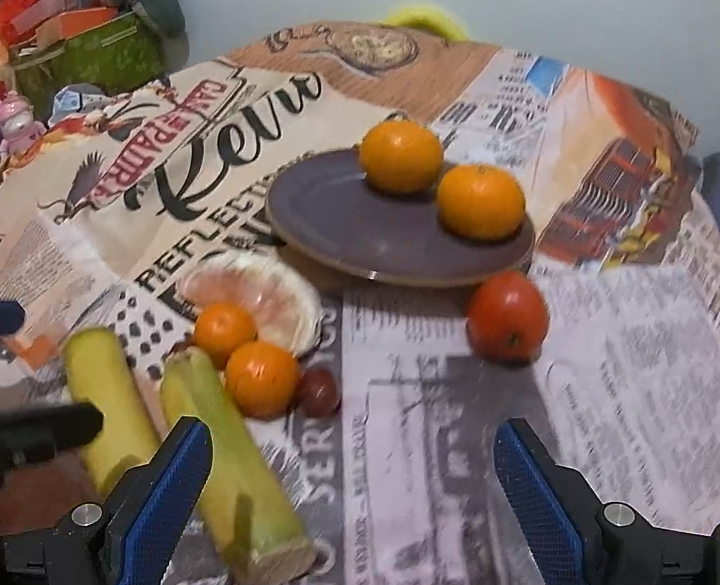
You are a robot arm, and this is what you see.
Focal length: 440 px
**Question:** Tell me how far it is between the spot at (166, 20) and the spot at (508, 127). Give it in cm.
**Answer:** They're about 142.6 cm apart.

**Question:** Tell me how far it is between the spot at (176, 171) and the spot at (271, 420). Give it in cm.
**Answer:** They're about 26.1 cm apart.

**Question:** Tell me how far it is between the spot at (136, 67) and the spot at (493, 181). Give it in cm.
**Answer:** They're about 156.1 cm apart.

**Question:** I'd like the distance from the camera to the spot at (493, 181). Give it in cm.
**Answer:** It's roughly 28.7 cm from the lens.

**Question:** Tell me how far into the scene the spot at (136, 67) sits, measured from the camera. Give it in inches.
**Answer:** It's about 51.6 in away.

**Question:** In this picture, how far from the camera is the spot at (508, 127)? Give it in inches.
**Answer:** Its depth is about 16.8 in.

